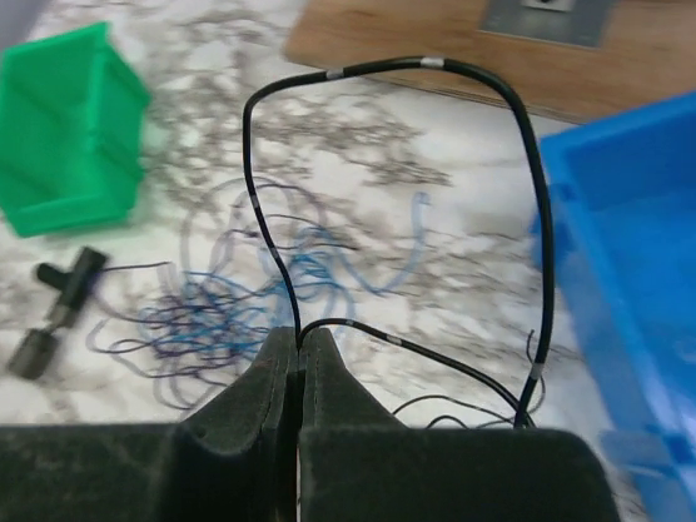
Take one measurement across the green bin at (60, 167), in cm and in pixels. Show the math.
Actual size ≈ 18.8 cm
Edge pixels: (57, 231), (74, 32)
Apparent size = sqrt((74 - 57)^2 + (231 - 32)^2) = 200 px
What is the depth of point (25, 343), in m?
0.424
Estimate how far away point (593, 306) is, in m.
0.282
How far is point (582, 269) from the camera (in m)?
0.278
